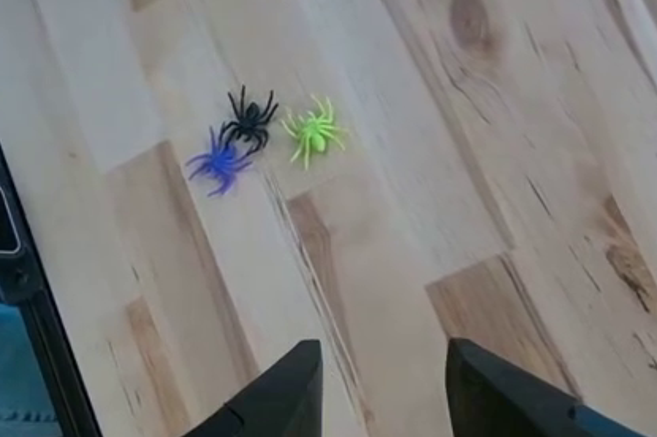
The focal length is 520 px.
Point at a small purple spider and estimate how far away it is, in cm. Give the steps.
Pixel: (222, 163)
Endpoints: (201, 154), (234, 179)
Apparent size = √((234 − 201)² + (179 − 154)²) = 41 px
True size ≈ 2.2 cm
Distance = focal length × true size ÷ apparent size = 520 × 2.2 ÷ 41 = 27.9 cm
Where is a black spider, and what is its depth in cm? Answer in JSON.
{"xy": [246, 129], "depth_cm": 25.4}
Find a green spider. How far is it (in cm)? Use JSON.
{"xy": [312, 130], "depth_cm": 24.5}
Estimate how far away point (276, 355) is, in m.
0.249
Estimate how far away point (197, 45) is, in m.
0.262
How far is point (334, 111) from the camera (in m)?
0.245
